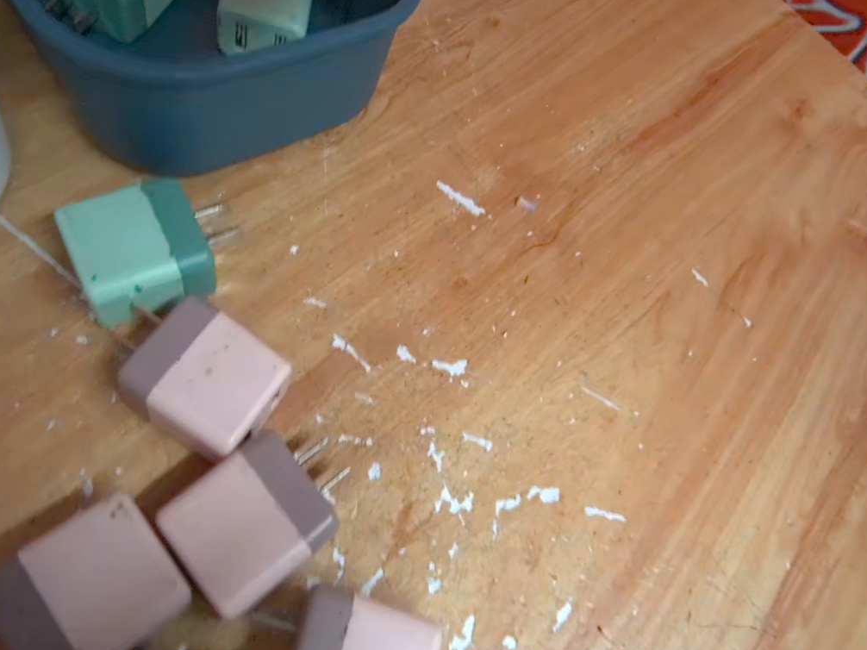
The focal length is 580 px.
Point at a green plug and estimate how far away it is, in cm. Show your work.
Pixel: (140, 251)
Edge pixels: (76, 271), (201, 229)
Apparent size = sqrt((201 - 76)^2 + (271 - 229)^2) = 132 px
Real size: about 4.5 cm
Depth = focal length * real size / apparent size = 580 * 4.5 / 132 = 19.8 cm
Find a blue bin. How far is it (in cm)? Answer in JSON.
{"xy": [181, 108], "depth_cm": 21.1}
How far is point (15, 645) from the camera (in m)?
0.16
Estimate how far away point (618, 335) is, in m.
0.29
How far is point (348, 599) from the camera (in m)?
0.18
